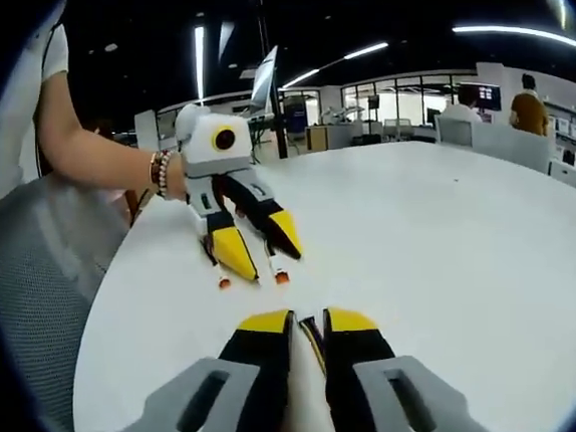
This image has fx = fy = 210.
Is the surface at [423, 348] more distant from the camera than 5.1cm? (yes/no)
Yes

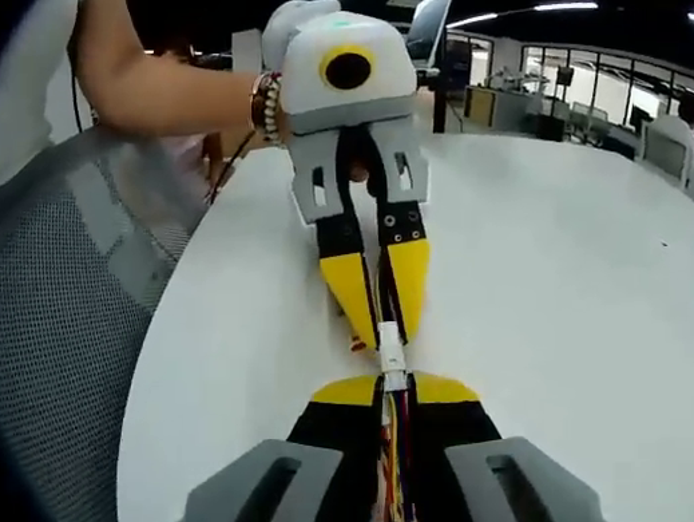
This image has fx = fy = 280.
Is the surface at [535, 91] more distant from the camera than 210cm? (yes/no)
Yes

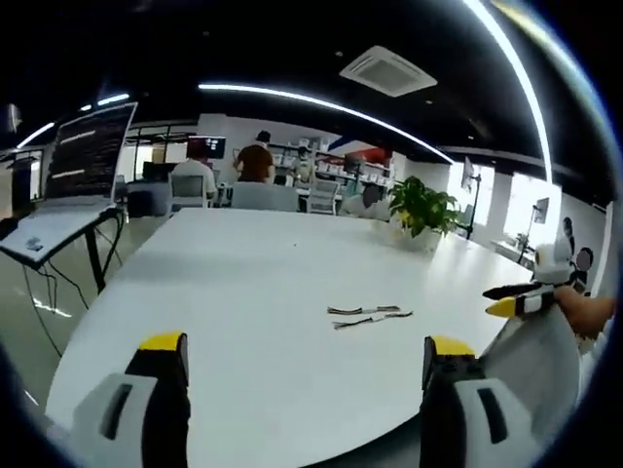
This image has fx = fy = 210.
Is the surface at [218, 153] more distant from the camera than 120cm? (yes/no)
Yes

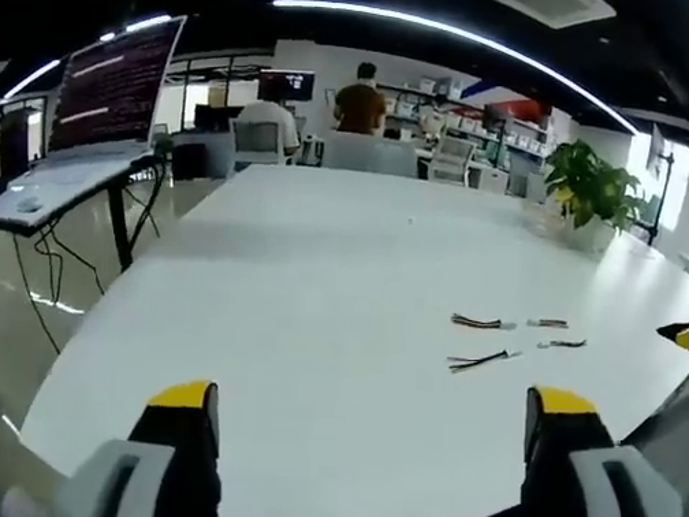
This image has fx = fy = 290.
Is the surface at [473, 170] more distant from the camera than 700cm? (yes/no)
No

